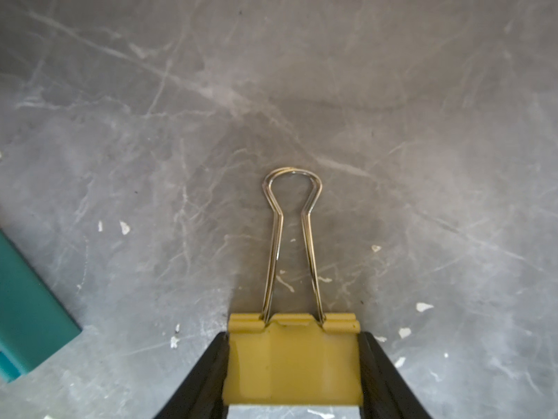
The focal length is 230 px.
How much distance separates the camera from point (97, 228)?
9.7 centimetres

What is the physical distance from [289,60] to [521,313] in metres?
0.131

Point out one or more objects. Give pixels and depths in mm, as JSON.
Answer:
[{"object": "yellow binder clip", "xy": [293, 363], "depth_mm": 84}]

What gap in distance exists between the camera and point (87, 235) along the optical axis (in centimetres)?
9.8

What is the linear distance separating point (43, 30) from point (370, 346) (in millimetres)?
153

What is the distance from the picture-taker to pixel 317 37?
8.0cm

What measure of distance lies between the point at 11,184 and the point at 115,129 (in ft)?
0.154

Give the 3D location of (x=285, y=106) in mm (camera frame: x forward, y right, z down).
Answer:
(84, 3, -34)

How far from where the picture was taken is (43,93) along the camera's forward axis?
0.291 feet

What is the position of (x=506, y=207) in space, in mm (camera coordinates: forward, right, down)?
(85, 87, -1)

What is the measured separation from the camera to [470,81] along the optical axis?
7.9 cm

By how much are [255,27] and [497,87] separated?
0.282 feet

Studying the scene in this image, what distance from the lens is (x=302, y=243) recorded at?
0.093 metres

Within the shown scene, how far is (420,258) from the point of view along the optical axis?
91 millimetres

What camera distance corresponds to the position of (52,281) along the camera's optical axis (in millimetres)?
102
